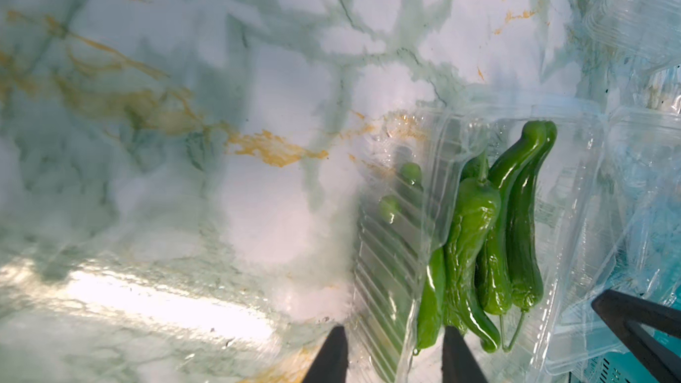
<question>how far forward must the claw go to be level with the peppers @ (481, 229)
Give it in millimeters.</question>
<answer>66 mm</answer>
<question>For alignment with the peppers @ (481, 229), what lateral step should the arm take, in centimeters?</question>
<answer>right by 4.5 cm</answer>
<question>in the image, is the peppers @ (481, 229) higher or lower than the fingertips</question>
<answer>higher</answer>
